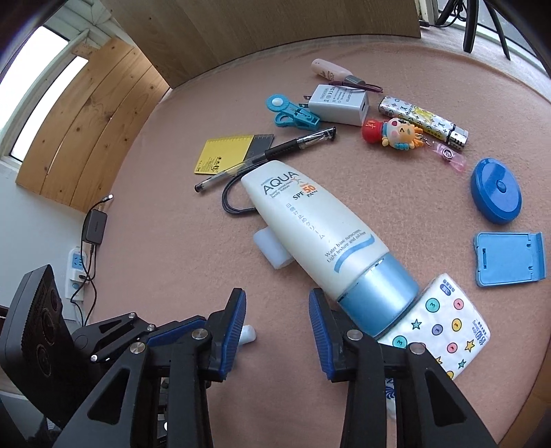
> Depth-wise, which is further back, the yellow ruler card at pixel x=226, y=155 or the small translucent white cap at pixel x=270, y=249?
The yellow ruler card
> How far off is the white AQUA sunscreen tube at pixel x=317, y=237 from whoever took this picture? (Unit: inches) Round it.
4 inches
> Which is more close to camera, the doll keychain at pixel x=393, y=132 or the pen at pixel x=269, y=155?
The doll keychain
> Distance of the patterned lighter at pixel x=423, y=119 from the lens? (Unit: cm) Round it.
12 centimeters
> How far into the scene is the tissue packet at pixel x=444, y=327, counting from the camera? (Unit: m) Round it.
0.07 meters
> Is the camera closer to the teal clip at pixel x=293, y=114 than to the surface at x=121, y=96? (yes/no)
Yes
